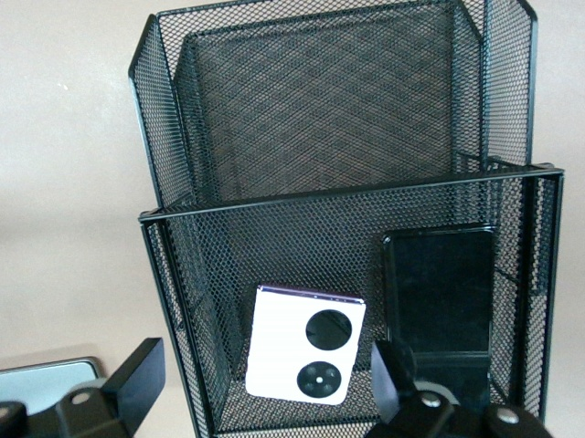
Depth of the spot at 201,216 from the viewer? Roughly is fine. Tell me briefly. Close to 12 inches.
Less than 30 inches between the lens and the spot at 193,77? Yes
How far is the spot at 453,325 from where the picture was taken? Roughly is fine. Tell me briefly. About 10 inches from the camera.
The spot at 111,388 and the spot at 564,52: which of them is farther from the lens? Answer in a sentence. The spot at 564,52, it's more distant.
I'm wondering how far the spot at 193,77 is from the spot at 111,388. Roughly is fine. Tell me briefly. Somewhere around 11 inches.
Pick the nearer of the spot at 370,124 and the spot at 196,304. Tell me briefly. The spot at 196,304, by the look of it.
